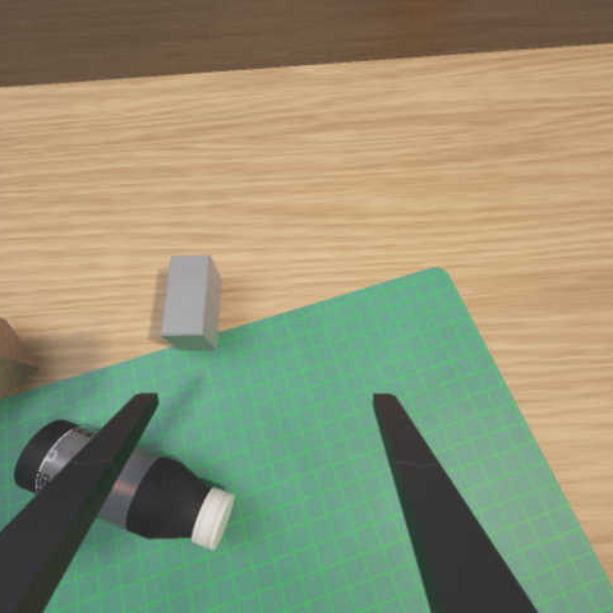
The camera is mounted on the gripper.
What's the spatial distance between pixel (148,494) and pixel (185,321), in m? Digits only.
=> 0.103
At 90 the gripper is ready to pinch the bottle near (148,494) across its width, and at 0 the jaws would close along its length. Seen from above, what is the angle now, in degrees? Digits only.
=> 17
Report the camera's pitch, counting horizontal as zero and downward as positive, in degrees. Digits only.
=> 69
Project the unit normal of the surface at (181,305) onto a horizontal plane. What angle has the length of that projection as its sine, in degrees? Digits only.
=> 0
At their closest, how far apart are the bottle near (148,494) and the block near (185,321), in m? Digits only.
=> 0.068
